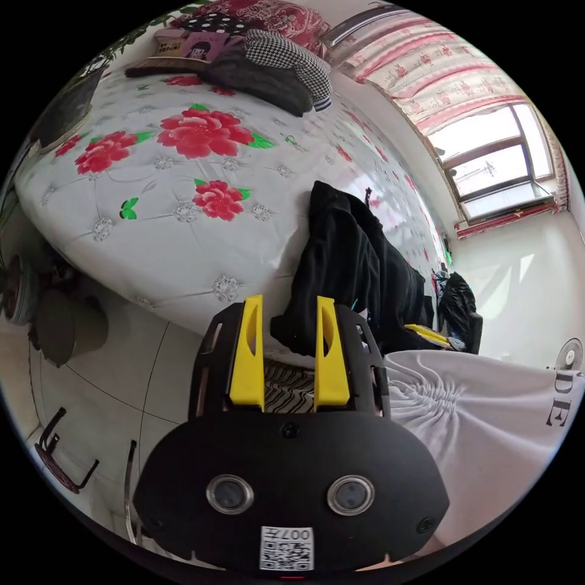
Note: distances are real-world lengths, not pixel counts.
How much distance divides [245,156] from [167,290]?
11.64 inches

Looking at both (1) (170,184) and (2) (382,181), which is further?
(2) (382,181)

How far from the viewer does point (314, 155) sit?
1.298 feet

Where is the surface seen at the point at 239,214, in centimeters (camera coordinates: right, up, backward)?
(-8.9, 13.4, -24.5)

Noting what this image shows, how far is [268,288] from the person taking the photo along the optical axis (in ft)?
0.826

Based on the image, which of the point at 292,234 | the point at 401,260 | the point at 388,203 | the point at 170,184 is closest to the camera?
the point at 170,184

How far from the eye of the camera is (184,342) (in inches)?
32.43

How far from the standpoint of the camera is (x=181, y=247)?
0.619ft

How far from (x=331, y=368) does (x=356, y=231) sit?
0.273m

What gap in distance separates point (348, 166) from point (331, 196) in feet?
1.237

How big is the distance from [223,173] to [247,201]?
0.073 m

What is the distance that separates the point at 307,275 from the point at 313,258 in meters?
0.031

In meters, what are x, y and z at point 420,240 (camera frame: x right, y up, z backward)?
(0.792, 0.368, -0.879)

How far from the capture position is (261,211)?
10.62 inches

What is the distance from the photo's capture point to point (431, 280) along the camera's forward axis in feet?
2.870

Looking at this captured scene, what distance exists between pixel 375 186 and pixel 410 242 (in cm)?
32.9

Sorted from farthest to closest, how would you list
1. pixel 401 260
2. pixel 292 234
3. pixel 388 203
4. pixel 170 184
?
pixel 388 203, pixel 401 260, pixel 292 234, pixel 170 184

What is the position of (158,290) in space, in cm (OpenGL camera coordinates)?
(-17.3, 1.0, -17.4)

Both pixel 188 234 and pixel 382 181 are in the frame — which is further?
pixel 382 181

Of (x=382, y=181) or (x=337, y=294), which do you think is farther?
(x=382, y=181)

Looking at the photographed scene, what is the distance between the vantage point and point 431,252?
3.452 feet

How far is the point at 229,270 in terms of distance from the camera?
22.3 cm

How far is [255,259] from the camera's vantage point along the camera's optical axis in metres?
0.248
